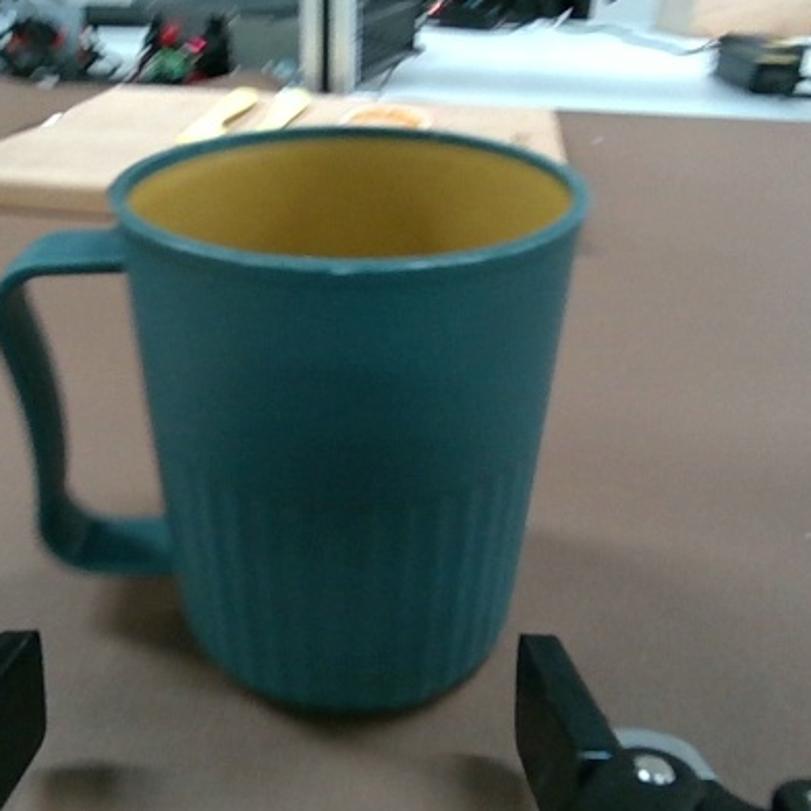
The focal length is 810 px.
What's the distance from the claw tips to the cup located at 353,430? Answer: 6.8 centimetres
